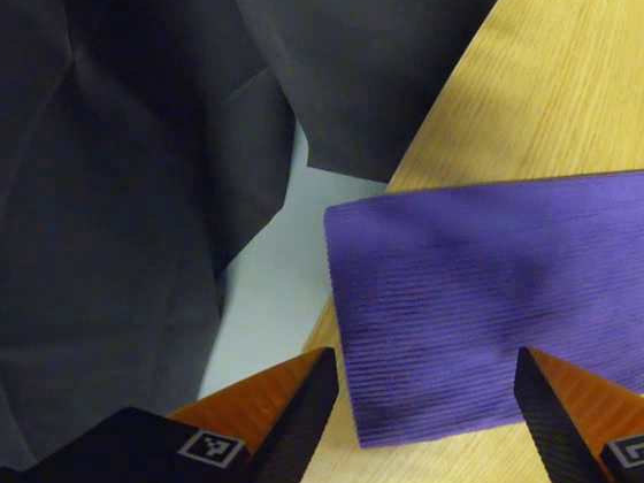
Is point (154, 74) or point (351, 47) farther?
point (351, 47)

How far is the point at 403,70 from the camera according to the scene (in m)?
0.495

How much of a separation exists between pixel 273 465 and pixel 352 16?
536mm

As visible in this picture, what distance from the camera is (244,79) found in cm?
55.6

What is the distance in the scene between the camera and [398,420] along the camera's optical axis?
158 mm

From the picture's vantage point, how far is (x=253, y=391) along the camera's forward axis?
11.6 cm

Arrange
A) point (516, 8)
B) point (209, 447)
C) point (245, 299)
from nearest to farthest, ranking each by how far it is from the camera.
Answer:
point (209, 447)
point (516, 8)
point (245, 299)

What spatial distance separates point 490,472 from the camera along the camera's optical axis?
15.5 centimetres

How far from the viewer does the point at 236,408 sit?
0.345 feet

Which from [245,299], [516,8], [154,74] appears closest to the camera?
[516,8]

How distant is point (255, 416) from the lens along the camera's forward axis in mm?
101

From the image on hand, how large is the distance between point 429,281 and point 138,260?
16.66 inches

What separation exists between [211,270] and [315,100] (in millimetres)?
431

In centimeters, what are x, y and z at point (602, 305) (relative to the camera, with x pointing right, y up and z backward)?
(14.0, -4.2, -14.7)

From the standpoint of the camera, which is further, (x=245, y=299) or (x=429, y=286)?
(x=245, y=299)

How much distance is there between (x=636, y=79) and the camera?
158 millimetres

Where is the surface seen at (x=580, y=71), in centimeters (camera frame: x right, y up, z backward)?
(15.7, 12.3, -16.7)

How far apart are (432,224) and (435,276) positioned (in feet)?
0.090

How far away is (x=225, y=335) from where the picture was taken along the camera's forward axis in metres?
0.917

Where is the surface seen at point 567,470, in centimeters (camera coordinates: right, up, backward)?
(6.2, -7.9, -6.8)

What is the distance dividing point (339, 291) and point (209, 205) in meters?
0.564

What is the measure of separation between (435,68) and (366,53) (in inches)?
4.24

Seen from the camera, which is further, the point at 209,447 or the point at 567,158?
the point at 567,158
